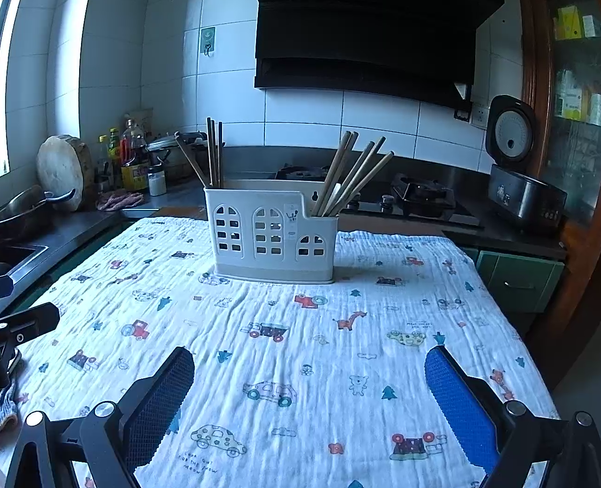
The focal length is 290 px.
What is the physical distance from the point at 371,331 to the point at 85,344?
0.373 m

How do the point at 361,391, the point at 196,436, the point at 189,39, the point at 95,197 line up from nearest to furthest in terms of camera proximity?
the point at 196,436, the point at 361,391, the point at 95,197, the point at 189,39

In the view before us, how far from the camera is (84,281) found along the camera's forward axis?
0.406 meters

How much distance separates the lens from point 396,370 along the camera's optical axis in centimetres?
27.8

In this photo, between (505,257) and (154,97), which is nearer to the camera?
(505,257)

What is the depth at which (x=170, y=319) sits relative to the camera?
34.2 centimetres

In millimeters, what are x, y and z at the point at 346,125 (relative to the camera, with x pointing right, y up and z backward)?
(190, 508, -1139)

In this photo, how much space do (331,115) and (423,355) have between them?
1.073 metres

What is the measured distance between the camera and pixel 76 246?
0.635 m

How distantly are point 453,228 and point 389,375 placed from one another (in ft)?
2.053

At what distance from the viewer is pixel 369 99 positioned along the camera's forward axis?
1076mm

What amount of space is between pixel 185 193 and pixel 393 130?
87.2 cm

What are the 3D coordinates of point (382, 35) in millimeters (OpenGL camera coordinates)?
(310, 824, -868)

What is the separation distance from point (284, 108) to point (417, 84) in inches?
22.45

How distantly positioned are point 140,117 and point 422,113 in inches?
50.31

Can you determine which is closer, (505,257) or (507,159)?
(505,257)

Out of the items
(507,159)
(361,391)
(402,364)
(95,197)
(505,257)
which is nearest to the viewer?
(361,391)

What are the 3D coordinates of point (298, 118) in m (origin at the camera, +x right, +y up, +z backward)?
(-0.010, 0.542, -1.152)

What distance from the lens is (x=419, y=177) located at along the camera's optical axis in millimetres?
1160

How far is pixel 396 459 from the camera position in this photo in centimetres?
18.2

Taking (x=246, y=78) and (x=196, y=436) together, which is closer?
(x=196, y=436)

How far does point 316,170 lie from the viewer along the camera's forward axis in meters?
1.063

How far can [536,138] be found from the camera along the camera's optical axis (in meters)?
0.861
